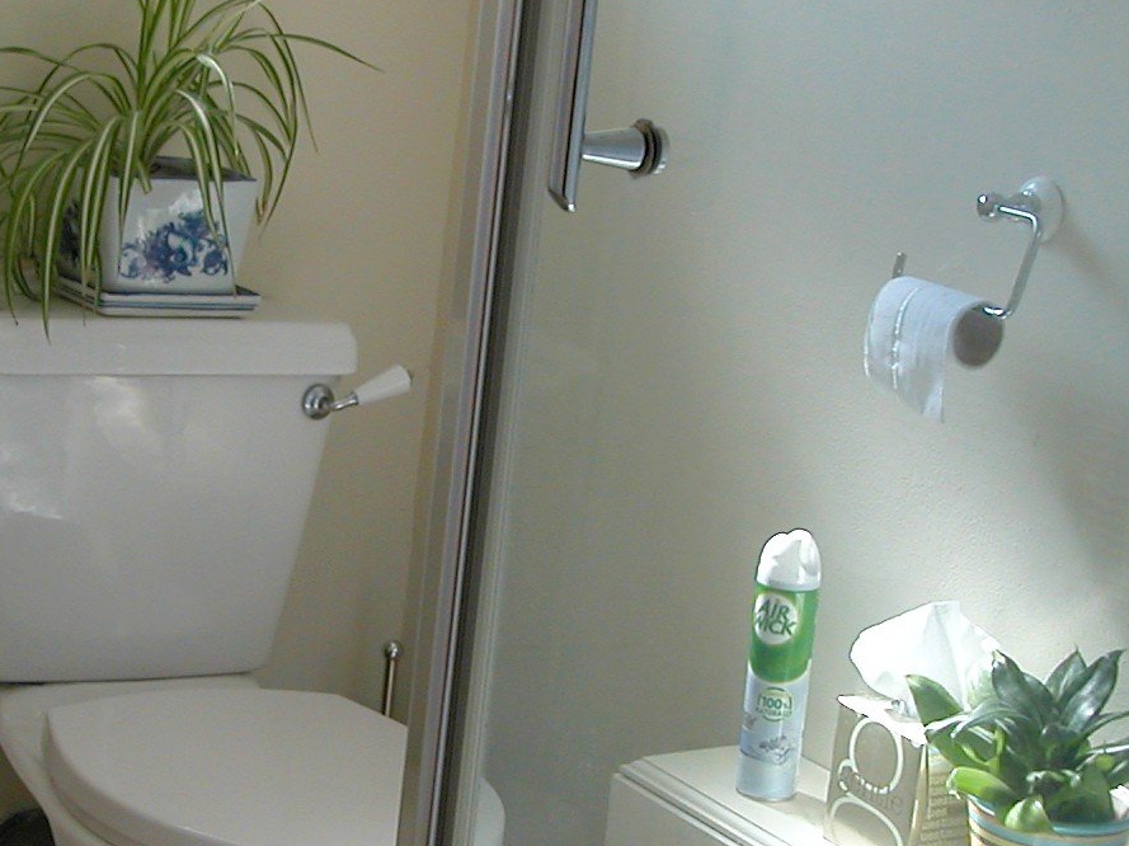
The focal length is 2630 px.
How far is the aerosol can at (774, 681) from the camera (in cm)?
231.3
